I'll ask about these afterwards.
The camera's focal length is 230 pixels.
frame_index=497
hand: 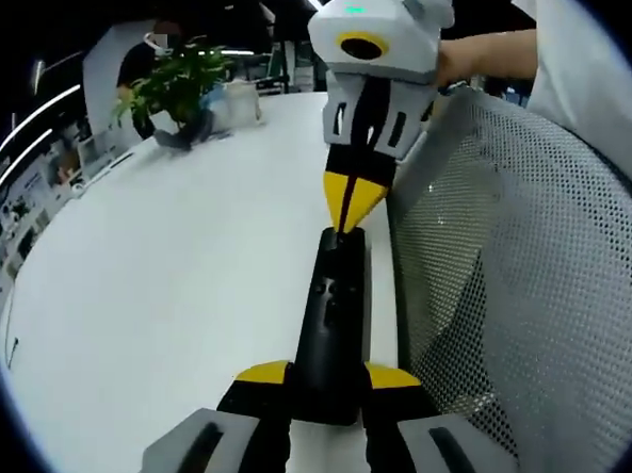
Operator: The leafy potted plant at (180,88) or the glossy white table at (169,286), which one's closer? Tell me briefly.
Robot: The glossy white table is closest.
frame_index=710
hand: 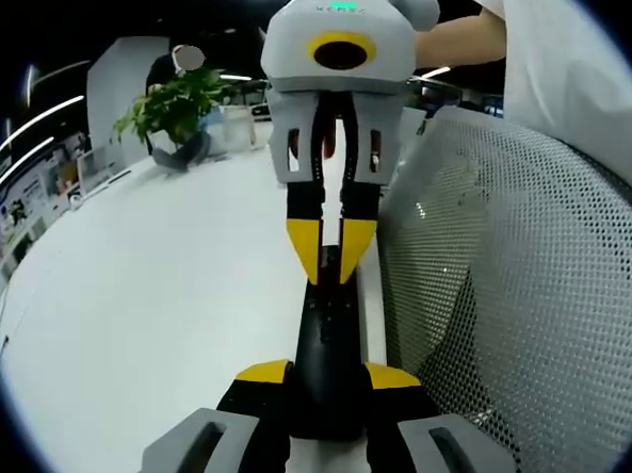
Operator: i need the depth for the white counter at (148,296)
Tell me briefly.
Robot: Approximately 16.7 centimetres.
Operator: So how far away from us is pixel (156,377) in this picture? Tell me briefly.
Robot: It's 10.5 centimetres away.
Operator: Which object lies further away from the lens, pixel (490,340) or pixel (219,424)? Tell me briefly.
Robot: Pixel (490,340) is farther.
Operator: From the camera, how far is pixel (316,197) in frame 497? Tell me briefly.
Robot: Somewhere near 26.1 centimetres.
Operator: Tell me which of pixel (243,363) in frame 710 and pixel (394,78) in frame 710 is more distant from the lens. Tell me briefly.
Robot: Probably pixel (243,363) in frame 710.
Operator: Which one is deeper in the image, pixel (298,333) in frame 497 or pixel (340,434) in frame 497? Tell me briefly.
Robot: The farther one is pixel (298,333) in frame 497.
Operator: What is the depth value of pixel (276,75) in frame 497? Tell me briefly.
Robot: Approximately 142.1 centimetres.
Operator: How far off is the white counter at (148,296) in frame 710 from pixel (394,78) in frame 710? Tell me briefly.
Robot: About 25.5 centimetres apart.
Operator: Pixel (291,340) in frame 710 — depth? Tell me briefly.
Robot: I'd estimate 13.8 centimetres.
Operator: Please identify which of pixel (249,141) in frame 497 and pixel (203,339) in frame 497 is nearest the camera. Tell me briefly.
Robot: Pixel (203,339) in frame 497 is nearer.
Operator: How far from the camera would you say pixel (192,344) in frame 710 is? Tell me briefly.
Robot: 13.1 centimetres.
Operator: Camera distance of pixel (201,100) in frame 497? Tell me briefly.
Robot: It's 48.1 centimetres away.
